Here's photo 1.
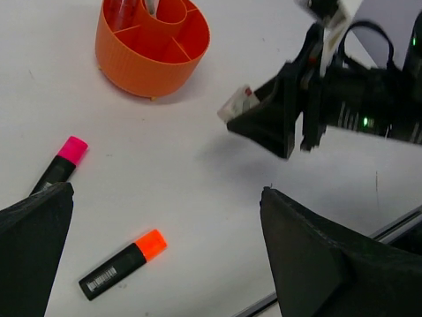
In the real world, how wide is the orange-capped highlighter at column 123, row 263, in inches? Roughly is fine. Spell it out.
one inch

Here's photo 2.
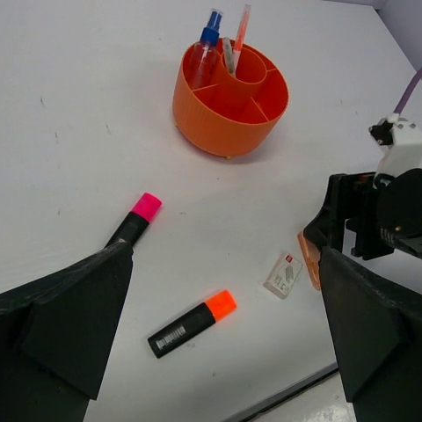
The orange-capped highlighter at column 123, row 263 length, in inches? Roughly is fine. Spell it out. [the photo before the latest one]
four inches

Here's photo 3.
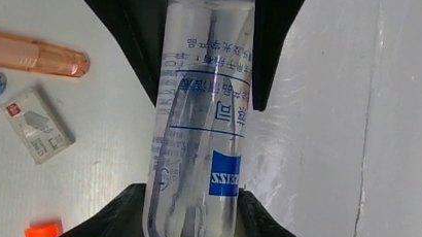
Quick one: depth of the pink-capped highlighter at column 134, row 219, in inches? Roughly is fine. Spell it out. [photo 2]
sixteen inches

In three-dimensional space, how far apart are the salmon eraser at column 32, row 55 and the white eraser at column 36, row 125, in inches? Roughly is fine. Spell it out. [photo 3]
two inches

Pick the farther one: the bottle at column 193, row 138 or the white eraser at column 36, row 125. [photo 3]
the white eraser

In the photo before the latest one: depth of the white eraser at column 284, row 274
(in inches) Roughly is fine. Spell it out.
seventeen inches

